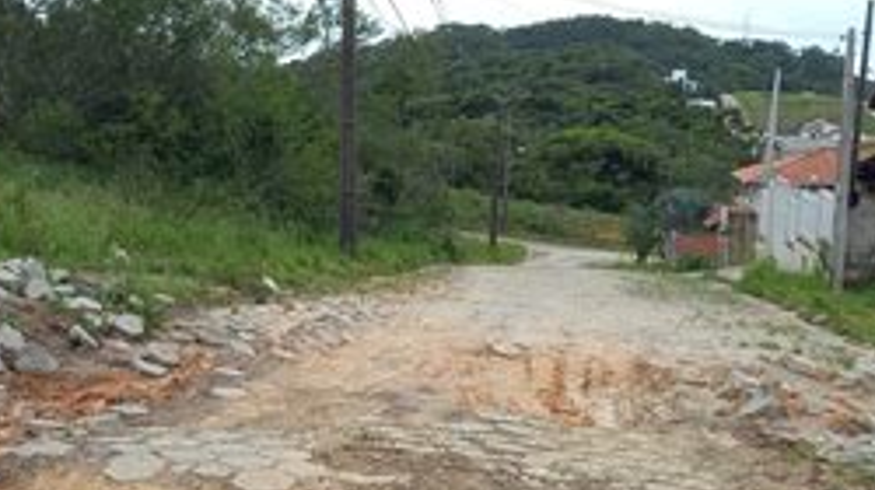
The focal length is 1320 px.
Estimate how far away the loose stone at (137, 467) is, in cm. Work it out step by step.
Edges: (103, 469), (164, 464)
Physical size ≈ 26.3 cm
Size in the image = √((164 − 103)² + (469 − 464)²) = 61 px
Depth = focal length × physical size ÷ size in the image = 1320 × 26.3 ÷ 61 = 569.1 cm
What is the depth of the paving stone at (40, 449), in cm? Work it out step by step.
Edges: (13, 449), (74, 448)
Physical size ≈ 27.3 cm
Size in the image = √((74 − 13)² + (449 − 448)²) = 61 px
Depth = focal length × physical size ÷ size in the image = 1320 × 27.3 ÷ 61 = 590.8 cm
